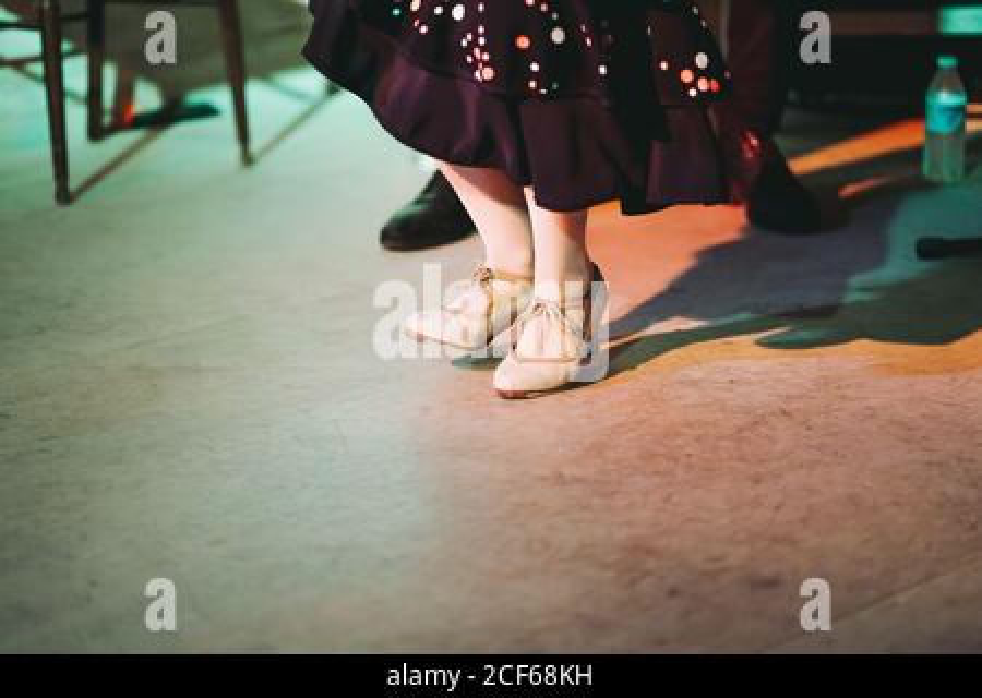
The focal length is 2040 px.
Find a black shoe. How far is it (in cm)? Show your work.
Pixel: (428, 219)
Opposite edges: (382, 243), (461, 203)
Size in the image = √((461 − 382)² + (243 − 203)²) = 89 px
True size ≈ 14.3 cm
Distance = focal length × true size / size in the image = 2040 × 14.3 / 89 = 327.8 cm
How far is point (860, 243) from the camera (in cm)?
321.6
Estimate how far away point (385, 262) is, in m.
3.23
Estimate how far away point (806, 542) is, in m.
2.32
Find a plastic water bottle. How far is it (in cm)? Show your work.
Pixel: (945, 125)
Opposite edges: (943, 182), (948, 57)
Size in the image = √((948 − 943)² + (182 − 57)²) = 125 px
True size ≈ 21.6 cm
Distance = focal length × true size / size in the image = 2040 × 21.6 / 125 = 352.5 cm
